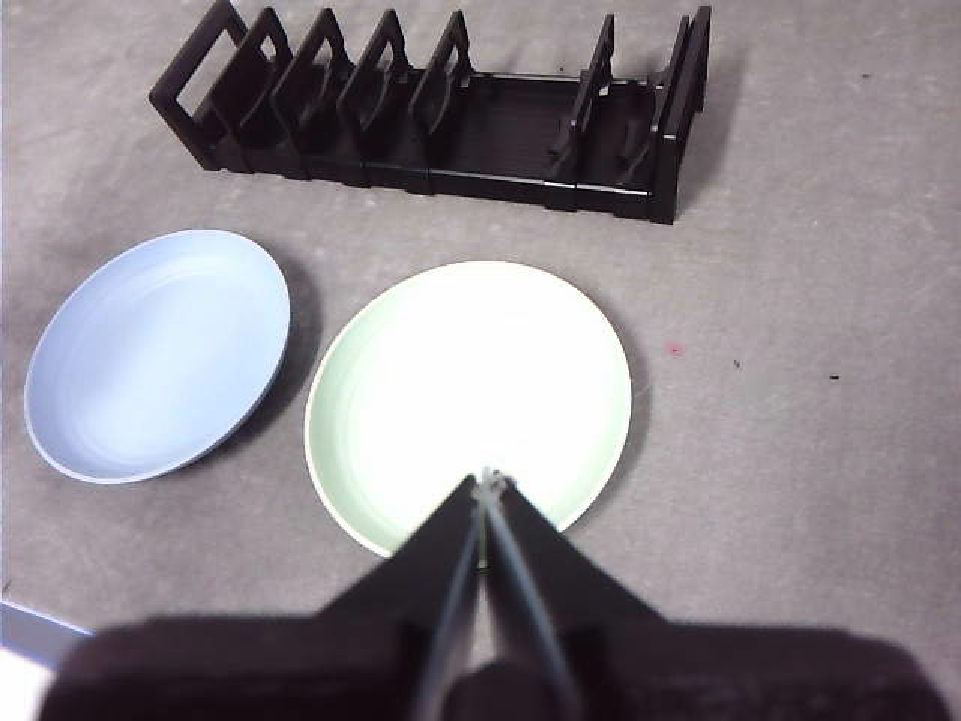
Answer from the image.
How much left-right adjustment before the fingers are lined up with the green plate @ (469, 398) (centimetres)? left: 1.4 cm
Looking at this photo, what's the depth of the green plate (centimetres)? approximately 43.2 cm
